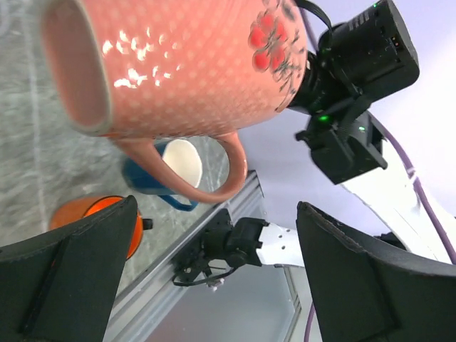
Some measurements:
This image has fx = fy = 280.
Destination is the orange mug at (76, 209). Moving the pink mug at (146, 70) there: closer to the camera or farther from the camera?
Farther.
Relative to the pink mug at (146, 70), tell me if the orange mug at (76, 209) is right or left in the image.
Left.
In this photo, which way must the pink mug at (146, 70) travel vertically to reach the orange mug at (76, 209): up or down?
Down.
